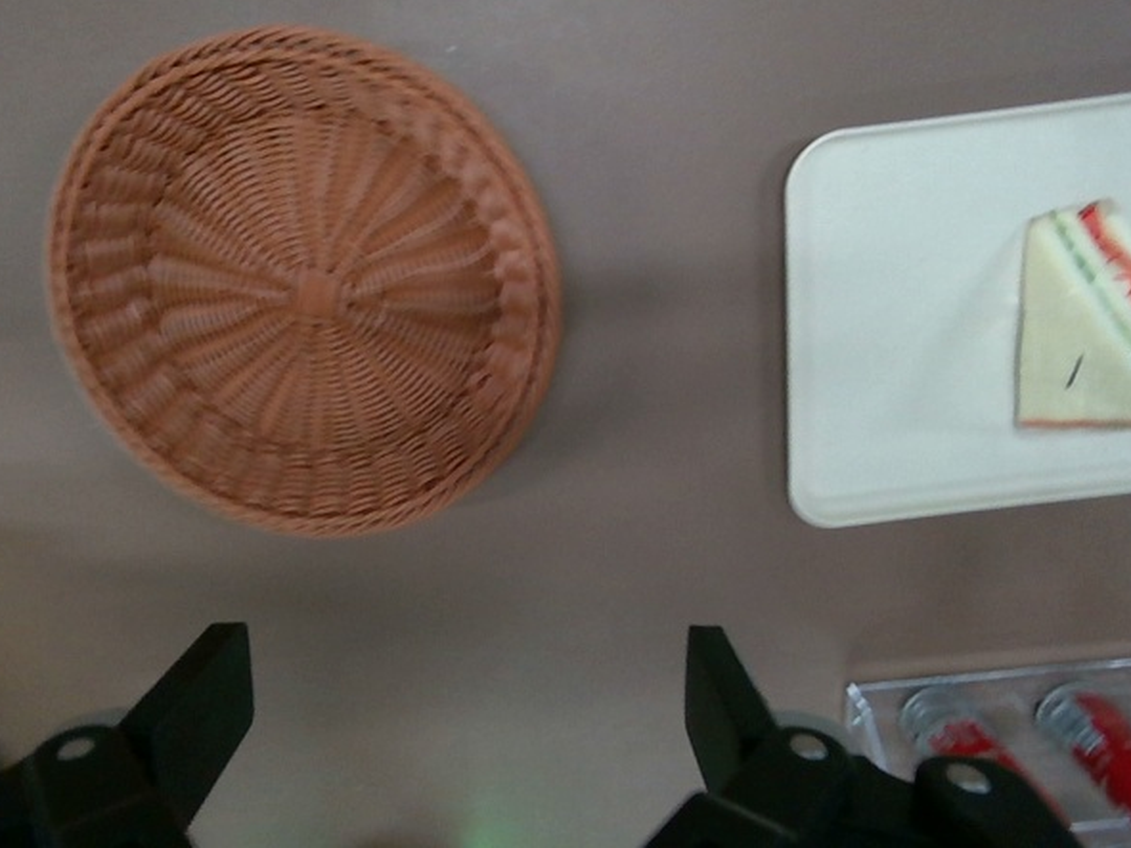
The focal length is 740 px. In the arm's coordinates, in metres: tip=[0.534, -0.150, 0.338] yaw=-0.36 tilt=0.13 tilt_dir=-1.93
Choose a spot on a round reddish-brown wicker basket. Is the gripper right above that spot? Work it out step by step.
Round reddish-brown wicker basket: pixel (305, 272)
Going straight down, the gripper lands at: (506, 341)
Offset right in the picture: about -0.124 m
Offset up in the picture: about 0.040 m
Picture right, in the arm's axes = (cos(yaw), sin(yaw)) = (cos(-0.36), sin(-0.36)) = (0.936, -0.352)
Picture up, in the arm's axes = (-sin(yaw), cos(yaw)) = (0.352, 0.936)
Move = offset right * picture right + offset up * picture up = -0.124 * (0.936, -0.352) + 0.040 * (0.352, 0.936) = (-0.102, 0.081) m
New position = tip + move = (0.534, -0.150) + (-0.102, 0.081) = (0.432, -0.069) m
Length of the move = sqrt((-0.102)^2 + 0.081^2) = 0.130 m
Lined up (within 0.02 m)? 0.130 >= 0.02, so no
